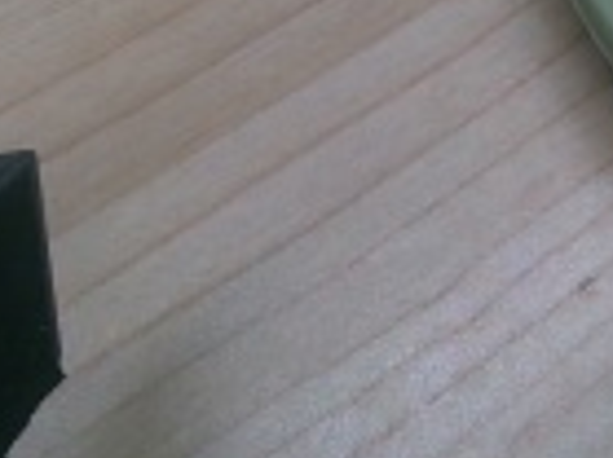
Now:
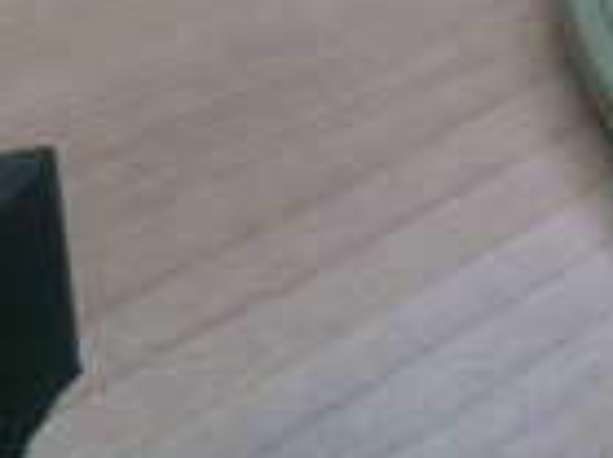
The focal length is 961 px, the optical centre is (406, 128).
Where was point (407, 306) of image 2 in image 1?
[261, 126]
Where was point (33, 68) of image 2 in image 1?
out of view
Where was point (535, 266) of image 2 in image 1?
[406, 72]
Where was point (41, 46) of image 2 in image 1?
out of view
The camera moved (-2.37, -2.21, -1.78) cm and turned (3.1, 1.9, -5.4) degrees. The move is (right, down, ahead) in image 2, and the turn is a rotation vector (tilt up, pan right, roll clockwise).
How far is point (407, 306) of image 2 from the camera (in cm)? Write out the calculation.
Match in image 1: (261, 126)
Lens distortion: small
With the camera's turn undone = (261, 126) rotated by (-3.1, -1.9, 5.4) degrees = (226, 163)
Disparity in x = 226 - 407 = -181 px
Pixels from centre = 226 - 406 = -180 px
Depth = (focal length · move right - pixels from centre · move ahead) / disparity = (961 · (-2.37) - (-180) · (-1.78)) / (-181) = (-2277.57 - 320.4) / (-181) = -2597.97 / (-181) = 14.4 cm
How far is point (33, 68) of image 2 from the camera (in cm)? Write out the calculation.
Match in image 1: out of view, so can't triangulate
Depth by eye ≈ 16.5 cm
